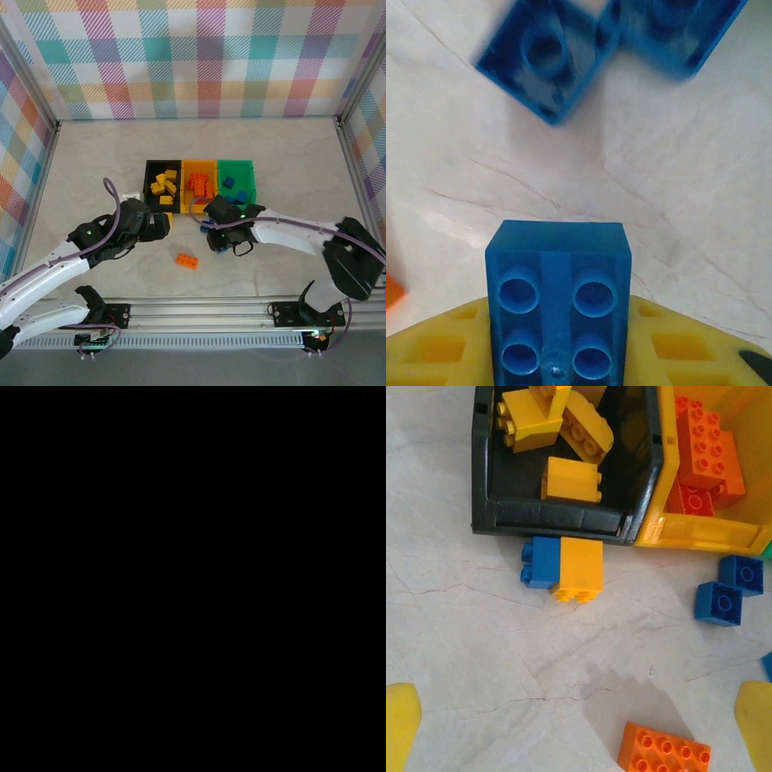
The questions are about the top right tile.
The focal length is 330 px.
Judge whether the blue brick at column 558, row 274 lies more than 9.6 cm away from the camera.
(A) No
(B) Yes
A
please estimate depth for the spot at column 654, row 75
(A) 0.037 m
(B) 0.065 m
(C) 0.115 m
C
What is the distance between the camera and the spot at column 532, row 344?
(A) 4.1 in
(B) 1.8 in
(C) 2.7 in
C
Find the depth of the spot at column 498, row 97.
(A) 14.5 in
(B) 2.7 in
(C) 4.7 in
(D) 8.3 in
C
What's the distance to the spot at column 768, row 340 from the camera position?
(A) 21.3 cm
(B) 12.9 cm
B
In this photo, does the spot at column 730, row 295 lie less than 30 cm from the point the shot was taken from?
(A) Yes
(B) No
A
